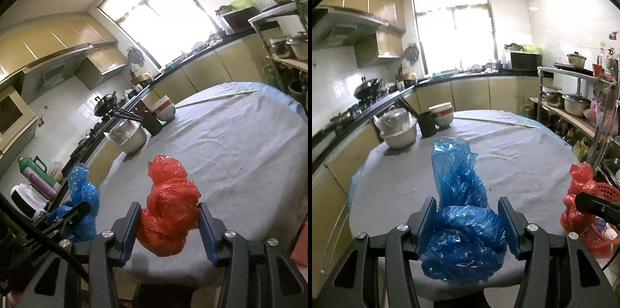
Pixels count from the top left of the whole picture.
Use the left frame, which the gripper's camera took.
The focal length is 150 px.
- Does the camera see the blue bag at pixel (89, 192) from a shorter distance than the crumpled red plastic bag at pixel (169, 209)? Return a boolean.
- false
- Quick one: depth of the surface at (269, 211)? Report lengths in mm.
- I'd estimate 164 mm.
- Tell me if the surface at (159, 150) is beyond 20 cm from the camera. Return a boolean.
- true
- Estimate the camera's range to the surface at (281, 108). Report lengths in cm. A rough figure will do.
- Looks like 26 cm.
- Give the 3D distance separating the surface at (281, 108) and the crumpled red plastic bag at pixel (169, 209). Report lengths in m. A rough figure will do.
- ~0.38 m
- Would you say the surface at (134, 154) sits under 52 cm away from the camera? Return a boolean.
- false
